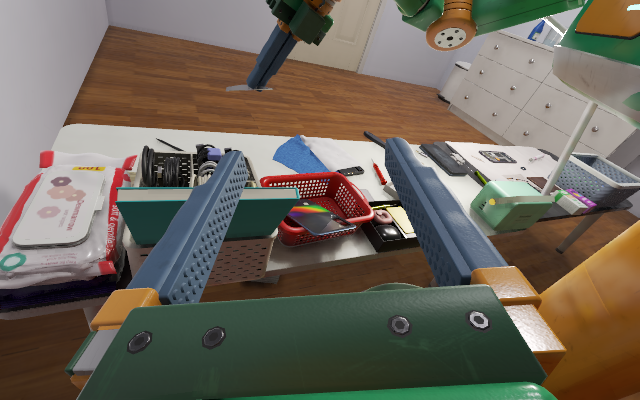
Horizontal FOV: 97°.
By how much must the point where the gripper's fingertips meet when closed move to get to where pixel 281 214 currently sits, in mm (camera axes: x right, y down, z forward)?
(-36, 39, 125)

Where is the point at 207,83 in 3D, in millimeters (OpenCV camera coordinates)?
(-663, -686, 1683)

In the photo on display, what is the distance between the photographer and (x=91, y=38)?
58.92 inches

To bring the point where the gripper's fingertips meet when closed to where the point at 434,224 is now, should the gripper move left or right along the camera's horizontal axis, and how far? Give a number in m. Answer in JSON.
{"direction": "right", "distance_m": 0.042}

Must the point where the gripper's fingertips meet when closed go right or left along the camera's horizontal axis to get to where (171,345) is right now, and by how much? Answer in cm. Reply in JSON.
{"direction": "left", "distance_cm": 2.6}

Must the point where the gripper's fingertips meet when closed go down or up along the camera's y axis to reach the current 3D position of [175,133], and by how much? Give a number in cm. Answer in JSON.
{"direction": "up", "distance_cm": 12.0}

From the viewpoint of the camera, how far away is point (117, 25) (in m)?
1.986

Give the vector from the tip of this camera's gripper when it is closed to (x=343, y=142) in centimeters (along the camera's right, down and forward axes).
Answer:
(7.0, -14.0, 65.3)

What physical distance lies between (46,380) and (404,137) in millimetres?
1895

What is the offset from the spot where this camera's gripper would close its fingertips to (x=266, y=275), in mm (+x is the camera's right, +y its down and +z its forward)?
(-77, 137, 260)

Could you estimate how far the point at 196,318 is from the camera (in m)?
0.061

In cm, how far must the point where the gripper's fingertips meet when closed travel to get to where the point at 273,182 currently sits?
35.2

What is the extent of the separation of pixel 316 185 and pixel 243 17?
2248mm

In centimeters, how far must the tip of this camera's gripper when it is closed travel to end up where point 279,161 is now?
49.4

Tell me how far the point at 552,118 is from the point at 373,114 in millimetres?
1246

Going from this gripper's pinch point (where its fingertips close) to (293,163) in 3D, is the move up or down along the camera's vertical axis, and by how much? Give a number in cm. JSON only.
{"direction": "up", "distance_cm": 6.0}

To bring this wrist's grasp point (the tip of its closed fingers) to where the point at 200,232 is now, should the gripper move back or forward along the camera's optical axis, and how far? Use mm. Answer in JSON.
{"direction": "back", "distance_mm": 63}

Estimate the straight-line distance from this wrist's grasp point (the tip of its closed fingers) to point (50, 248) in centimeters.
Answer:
29.8

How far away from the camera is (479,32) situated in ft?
1.411

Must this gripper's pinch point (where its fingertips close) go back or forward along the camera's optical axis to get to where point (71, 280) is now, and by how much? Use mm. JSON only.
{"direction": "forward", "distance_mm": 130}
